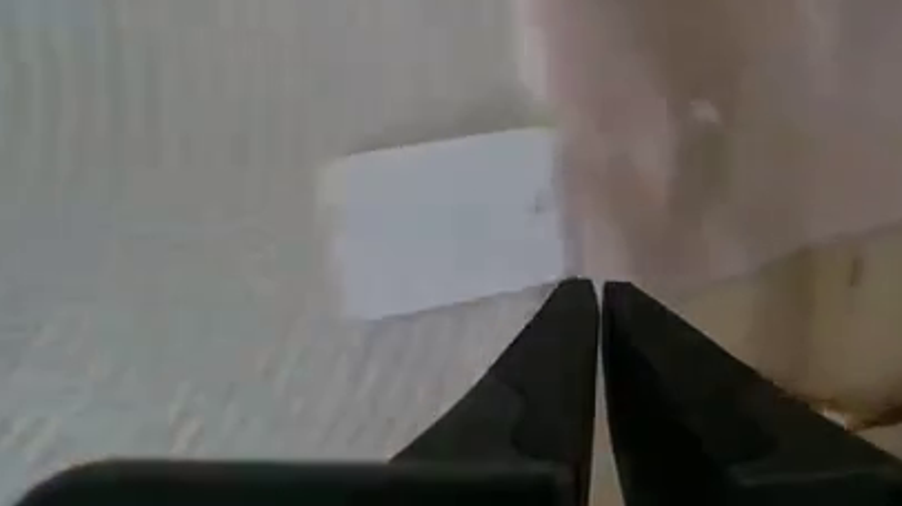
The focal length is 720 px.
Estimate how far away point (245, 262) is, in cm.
14.8
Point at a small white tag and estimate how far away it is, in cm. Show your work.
Position in the image: (443, 207)
Edges: (333, 242), (556, 202)
Size in pixels = sqrt((556 - 333)^2 + (242 - 202)^2) = 227 px
Real size ≈ 5.1 cm
Depth = focal length * real size / size in pixels = 720 * 5.1 / 227 = 16.2 cm
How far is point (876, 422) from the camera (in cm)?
20.9
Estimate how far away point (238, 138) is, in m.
0.145
